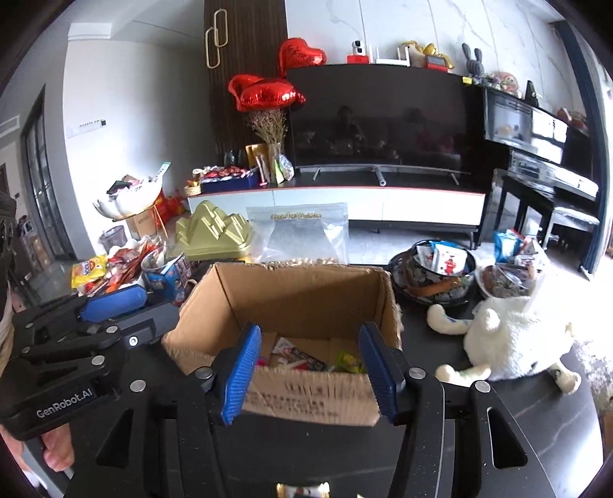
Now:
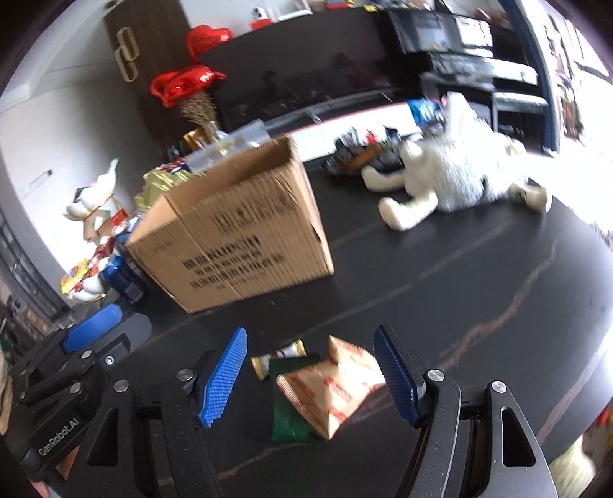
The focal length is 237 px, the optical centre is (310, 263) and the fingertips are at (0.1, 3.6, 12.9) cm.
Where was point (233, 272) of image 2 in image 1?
[281, 408]
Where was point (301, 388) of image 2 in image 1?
out of view
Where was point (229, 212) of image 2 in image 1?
[307, 386]
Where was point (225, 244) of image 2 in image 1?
[286, 396]
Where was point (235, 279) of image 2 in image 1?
[278, 410]
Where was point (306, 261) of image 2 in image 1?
[356, 419]
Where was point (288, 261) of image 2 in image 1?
[341, 417]
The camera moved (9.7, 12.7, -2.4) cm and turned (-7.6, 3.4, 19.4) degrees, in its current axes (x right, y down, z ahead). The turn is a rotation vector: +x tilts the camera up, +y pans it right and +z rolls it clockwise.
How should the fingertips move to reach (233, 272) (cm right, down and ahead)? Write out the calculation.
Same point in image 1: (281, 408)
Lens distortion: too large to triangulate
Depth by eye ≈ 27.7 cm
Right of the camera ≈ -9.3 cm
Down from the camera ≈ 1.1 cm
Offset = (right, down, depth) − fingertips = (-9.3, 1.1, 27.7) − (0.1, 3.6, 12.9) = (-9.4, -2.5, 14.8) cm
Would the fingertips close on that exact spot? no
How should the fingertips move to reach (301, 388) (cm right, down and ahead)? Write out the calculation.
Same point in image 1: out of view, so can't triangulate
Depth by eye ≈ 17.3 cm
Right of the camera ≈ -0.7 cm
Down from the camera ≈ 10.1 cm
Offset = (right, down, depth) − fingertips = (-0.7, 10.1, 17.3) − (0.1, 3.6, 12.9) = (-0.8, 6.5, 4.4) cm
Would the fingertips close on that exact spot? no
